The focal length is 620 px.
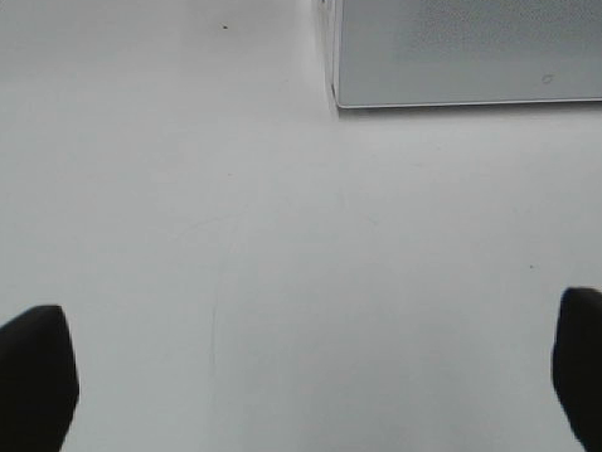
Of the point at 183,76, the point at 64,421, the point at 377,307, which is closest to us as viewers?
the point at 64,421

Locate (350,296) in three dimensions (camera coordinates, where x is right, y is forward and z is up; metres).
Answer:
(0.035, 0.438, -0.050)

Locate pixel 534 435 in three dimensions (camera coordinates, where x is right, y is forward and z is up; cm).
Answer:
(14.0, 37.6, -12.5)

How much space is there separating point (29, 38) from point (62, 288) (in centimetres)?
32.0

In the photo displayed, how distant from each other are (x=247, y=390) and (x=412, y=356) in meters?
0.11

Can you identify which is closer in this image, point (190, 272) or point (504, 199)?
point (190, 272)

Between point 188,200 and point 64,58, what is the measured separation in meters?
0.23

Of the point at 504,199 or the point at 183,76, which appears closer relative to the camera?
the point at 504,199

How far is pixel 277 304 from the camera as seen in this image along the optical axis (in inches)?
17.11

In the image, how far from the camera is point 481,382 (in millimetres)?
398

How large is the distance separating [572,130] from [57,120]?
0.46 m

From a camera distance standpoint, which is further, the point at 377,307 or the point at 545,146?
the point at 545,146

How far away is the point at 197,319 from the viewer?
16.86 inches

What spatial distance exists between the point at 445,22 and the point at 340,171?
0.14 m

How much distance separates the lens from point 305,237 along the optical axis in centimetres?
47.1

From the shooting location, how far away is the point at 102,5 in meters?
0.67

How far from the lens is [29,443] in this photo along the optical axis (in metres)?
0.11

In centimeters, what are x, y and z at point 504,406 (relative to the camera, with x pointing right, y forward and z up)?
(12.6, 38.7, -11.1)

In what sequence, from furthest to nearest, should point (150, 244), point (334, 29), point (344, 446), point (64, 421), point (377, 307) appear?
point (334, 29) > point (150, 244) > point (377, 307) > point (344, 446) > point (64, 421)

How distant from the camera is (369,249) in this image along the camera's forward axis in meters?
0.46

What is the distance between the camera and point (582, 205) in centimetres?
48.7

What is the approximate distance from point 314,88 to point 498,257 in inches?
9.37

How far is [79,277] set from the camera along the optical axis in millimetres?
451
